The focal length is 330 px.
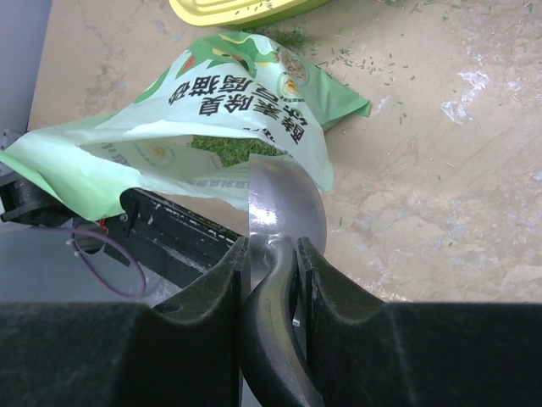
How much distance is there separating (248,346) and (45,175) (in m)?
0.252

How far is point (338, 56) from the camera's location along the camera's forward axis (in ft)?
1.402

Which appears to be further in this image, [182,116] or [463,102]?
[463,102]

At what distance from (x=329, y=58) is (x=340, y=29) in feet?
0.124

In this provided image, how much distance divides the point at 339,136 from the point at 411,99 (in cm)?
9.5

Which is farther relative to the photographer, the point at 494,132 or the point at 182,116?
the point at 494,132

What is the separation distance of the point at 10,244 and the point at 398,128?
81.0cm

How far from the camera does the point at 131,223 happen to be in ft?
1.869

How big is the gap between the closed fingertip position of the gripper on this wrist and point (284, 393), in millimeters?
80

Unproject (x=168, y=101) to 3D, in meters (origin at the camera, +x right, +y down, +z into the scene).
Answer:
(-0.107, -0.105, 0.327)

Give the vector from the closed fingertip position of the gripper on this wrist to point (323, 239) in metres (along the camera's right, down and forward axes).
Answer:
(0.024, 0.000, 0.018)

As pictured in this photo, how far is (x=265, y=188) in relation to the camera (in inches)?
6.20

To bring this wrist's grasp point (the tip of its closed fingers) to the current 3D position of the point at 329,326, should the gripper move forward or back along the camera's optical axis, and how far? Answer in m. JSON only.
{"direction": "back", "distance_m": 0.085}

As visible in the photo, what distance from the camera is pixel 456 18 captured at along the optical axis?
0.373m

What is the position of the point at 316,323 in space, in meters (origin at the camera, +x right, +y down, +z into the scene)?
(0.010, 0.029, 0.083)

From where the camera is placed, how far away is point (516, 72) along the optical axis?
35.4 centimetres

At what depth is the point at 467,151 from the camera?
375 mm

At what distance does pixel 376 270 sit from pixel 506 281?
0.462 feet

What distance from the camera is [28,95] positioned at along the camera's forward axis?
69.1 centimetres

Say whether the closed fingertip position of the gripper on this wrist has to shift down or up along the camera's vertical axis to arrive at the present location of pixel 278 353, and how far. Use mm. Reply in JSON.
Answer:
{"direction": "down", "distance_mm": 20}

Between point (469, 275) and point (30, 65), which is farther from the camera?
point (30, 65)

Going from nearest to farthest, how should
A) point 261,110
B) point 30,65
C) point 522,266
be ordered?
point 261,110 < point 522,266 < point 30,65

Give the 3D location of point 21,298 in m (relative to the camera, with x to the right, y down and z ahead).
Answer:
(-0.550, 0.196, 0.707)

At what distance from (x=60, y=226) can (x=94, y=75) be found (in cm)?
28.2

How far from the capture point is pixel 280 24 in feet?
1.495

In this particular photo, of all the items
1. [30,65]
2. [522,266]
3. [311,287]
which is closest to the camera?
[311,287]

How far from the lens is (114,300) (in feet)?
1.950
